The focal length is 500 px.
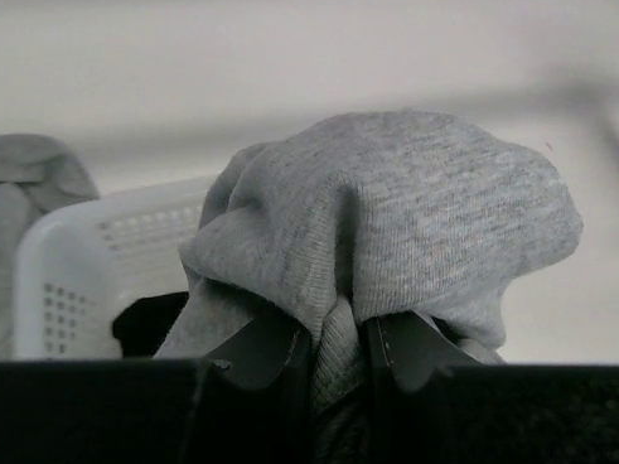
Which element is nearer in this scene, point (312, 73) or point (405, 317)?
point (405, 317)

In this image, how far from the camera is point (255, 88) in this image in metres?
0.558

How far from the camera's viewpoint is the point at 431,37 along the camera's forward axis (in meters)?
0.615

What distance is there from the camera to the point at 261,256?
0.092 metres

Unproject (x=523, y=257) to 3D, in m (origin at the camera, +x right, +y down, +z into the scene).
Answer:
(0.043, 0.005, 0.097)

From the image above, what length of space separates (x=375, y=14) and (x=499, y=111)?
0.668 ft

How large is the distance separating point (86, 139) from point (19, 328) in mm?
242

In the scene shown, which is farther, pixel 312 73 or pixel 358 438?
pixel 312 73

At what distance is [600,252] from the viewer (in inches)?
20.01

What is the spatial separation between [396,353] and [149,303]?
36.8 cm

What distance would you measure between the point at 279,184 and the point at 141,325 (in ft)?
1.168

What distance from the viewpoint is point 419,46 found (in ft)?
1.991

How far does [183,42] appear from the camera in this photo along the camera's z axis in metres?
0.577

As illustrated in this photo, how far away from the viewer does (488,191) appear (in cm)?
9.1

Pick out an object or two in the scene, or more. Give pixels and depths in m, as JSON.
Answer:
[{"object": "grey cloth", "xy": [385, 207], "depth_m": 0.084}]

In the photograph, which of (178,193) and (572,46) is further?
(572,46)

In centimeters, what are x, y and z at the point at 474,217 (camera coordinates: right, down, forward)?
(3.0, -0.3, 8.8)

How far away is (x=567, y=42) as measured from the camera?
634 millimetres
